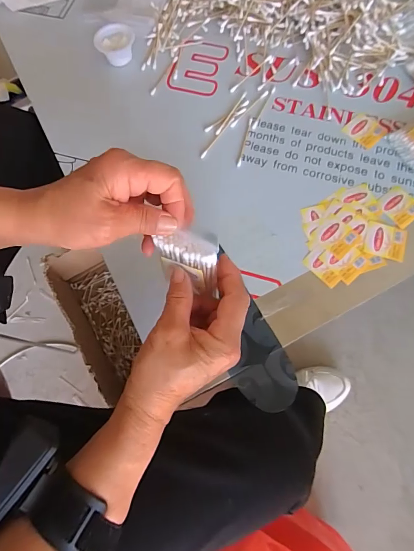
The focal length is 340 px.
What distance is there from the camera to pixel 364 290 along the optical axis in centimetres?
37.2

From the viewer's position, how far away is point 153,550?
0.266m

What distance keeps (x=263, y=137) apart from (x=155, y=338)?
0.304m

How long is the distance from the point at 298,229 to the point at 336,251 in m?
0.048

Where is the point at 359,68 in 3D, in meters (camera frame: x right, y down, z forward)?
(0.199, -0.271, 0.452)

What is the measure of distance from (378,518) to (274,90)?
2.642ft

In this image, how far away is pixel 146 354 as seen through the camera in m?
0.253

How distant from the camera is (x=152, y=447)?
0.830 ft

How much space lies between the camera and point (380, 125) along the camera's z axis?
17.11 inches

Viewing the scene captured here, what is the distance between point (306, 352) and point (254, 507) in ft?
1.734

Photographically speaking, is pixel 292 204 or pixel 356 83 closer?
pixel 292 204

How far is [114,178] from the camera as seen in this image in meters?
0.232

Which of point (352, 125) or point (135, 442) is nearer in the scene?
point (135, 442)

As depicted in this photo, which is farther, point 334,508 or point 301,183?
point 334,508

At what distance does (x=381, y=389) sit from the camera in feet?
2.528

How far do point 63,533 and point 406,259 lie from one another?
392mm

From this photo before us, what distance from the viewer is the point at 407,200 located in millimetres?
402

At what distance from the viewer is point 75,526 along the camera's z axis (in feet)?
0.717

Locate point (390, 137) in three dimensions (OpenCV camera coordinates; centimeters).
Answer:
(22.0, -16.7, 41.9)

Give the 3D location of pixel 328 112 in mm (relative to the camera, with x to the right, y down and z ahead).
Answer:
(154, -208, 440)

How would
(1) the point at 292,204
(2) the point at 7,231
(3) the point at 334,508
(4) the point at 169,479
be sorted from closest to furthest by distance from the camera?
1. (2) the point at 7,231
2. (4) the point at 169,479
3. (1) the point at 292,204
4. (3) the point at 334,508

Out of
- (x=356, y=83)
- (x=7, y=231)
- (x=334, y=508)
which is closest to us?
(x=7, y=231)

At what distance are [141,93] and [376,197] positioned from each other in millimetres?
331
